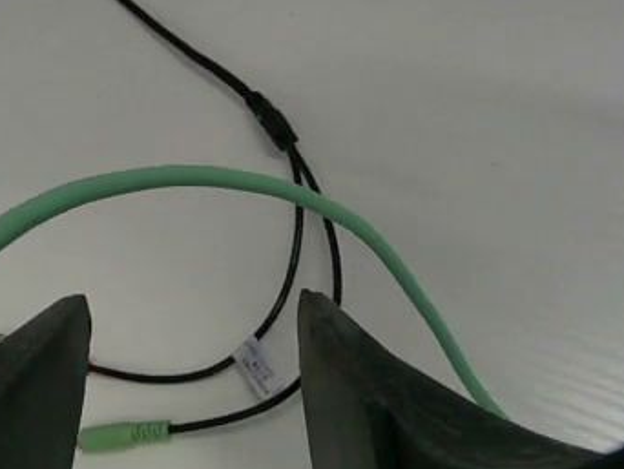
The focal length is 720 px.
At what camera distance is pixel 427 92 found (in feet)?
0.895

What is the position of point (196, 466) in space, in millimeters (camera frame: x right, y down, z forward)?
(-38, 75, 232)

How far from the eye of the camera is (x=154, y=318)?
26.0 cm

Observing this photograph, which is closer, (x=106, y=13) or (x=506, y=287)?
(x=506, y=287)

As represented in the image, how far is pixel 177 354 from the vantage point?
0.251 m

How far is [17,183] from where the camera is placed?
309 mm

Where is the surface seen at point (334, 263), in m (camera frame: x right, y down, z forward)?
(0.007, 0.010, 0.248)

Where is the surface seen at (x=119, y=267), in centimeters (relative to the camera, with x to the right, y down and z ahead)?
(-7.5, 1.3, 27.4)

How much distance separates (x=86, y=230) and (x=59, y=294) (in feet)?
0.093

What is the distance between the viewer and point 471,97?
0.267 meters

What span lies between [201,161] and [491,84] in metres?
0.112

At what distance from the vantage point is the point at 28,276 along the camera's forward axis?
0.930 feet

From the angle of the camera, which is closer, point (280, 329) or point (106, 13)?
point (280, 329)

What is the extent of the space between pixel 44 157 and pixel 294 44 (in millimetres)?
121

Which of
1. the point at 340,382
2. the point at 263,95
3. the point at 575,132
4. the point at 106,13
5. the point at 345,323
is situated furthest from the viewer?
the point at 106,13

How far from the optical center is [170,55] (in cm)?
31.7

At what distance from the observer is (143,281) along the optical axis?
0.881 feet

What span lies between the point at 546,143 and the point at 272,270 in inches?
4.00

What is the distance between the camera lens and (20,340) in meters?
0.113

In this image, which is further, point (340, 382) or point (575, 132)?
point (575, 132)

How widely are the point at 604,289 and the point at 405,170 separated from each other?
0.244ft

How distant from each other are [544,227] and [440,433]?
17.0cm

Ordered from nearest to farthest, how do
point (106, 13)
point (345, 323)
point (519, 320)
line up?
point (345, 323) < point (519, 320) < point (106, 13)
